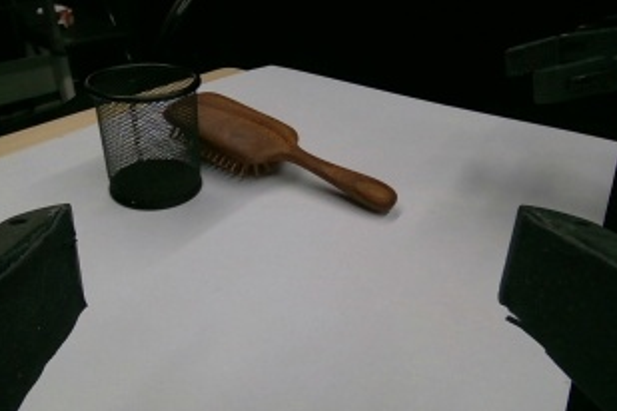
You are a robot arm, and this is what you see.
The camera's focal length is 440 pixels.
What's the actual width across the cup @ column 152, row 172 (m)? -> 0.077 m
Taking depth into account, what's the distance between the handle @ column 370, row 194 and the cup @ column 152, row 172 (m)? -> 0.179 m
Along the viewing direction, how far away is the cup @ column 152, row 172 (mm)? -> 348 mm
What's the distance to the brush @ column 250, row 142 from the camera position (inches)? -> 15.6 in
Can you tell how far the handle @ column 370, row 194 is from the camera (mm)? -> 362 mm
